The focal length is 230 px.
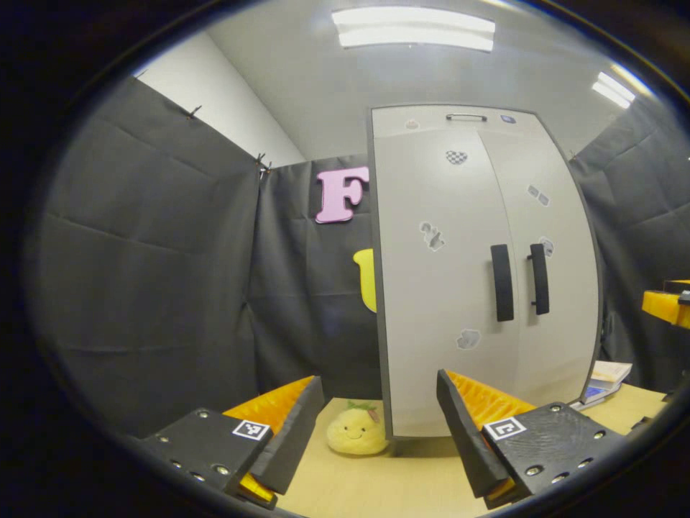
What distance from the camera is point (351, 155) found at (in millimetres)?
1171

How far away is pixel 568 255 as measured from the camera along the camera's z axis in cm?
30.9

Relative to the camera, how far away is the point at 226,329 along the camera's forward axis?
836 millimetres

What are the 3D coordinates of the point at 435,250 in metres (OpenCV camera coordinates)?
(0.166, -0.019, 0.398)

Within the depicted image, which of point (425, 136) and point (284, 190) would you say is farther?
point (284, 190)

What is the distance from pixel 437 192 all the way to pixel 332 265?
2.205 feet

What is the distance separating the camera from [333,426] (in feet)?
1.591

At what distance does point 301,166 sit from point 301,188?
7.14 inches

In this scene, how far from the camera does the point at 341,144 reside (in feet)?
8.949

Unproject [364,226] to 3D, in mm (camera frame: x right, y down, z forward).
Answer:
(88, -165, 1033)

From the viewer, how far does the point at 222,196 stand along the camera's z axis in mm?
949

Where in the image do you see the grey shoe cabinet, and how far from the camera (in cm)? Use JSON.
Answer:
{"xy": [453, 288], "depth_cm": 37.3}

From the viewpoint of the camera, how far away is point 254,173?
47.22 inches

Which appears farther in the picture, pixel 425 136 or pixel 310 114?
pixel 310 114

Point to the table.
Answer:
(380, 482)

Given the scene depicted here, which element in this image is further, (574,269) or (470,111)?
(470,111)

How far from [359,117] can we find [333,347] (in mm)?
2601

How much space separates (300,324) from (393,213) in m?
0.753

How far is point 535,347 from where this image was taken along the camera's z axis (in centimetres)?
29.5
